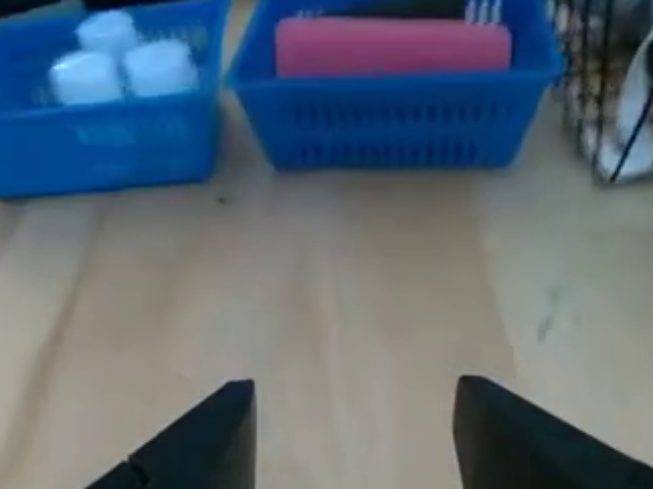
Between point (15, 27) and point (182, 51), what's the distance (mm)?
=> About 122 millimeters apart.
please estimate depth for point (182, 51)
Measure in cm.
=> 33.2 centimeters.
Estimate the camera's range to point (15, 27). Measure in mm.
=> 380 millimeters from the camera.
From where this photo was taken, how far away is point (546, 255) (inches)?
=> Roughly 11.4 inches.
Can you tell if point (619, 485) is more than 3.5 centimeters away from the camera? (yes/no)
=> yes
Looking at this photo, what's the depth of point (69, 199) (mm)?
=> It's about 349 millimeters away.
